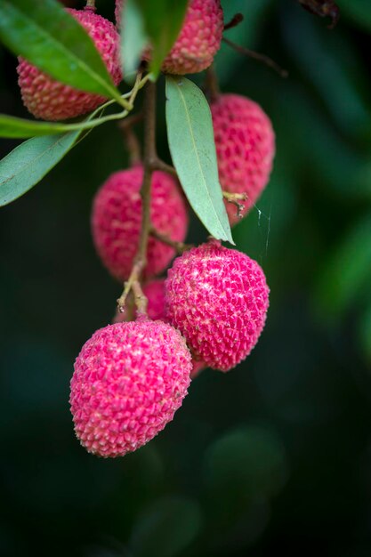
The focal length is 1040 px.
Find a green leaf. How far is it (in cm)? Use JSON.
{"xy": [195, 154], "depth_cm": 25.7}
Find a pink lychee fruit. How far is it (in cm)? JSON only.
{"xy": [128, 385], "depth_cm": 25.8}
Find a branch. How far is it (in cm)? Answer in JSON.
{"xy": [144, 203], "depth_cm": 30.3}
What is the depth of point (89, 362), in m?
0.26
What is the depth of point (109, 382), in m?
0.26
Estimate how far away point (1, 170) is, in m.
0.26
